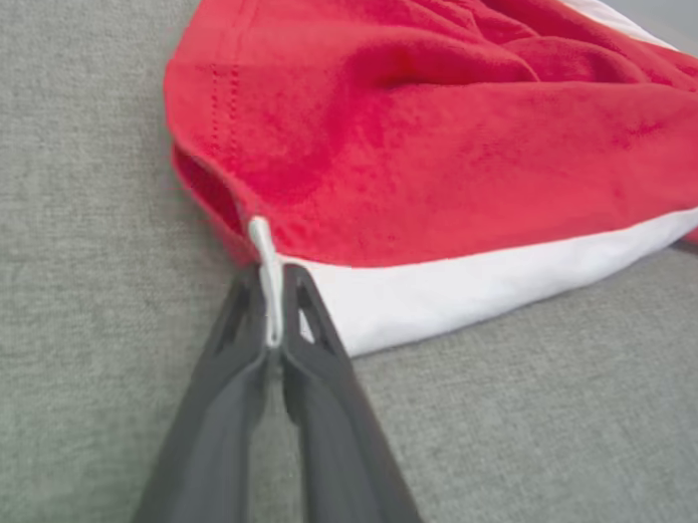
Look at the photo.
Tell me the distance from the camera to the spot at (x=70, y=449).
83 mm

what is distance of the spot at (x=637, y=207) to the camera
181 mm

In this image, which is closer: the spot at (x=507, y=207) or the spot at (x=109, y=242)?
the spot at (x=109, y=242)

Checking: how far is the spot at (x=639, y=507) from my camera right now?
137 mm

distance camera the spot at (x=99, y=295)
99 mm

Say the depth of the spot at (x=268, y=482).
97 mm

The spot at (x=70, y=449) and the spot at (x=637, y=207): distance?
186 mm

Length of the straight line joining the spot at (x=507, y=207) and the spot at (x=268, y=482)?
110 mm

